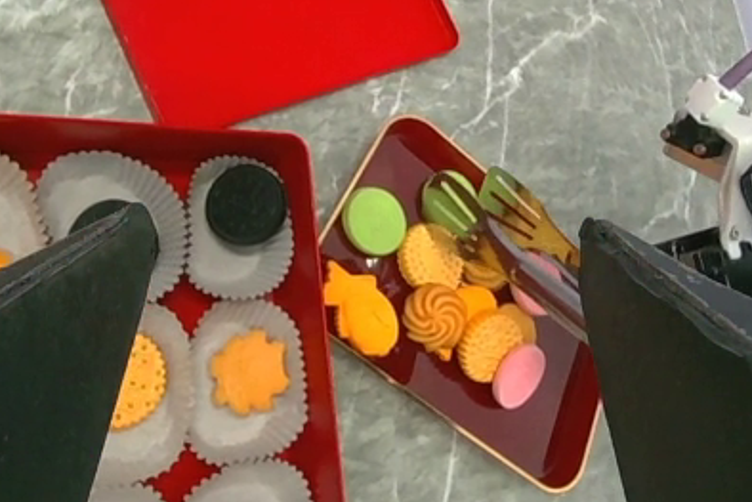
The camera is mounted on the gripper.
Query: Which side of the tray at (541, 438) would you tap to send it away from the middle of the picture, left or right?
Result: Left.
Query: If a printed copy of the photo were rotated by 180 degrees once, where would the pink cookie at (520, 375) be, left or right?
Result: Left.
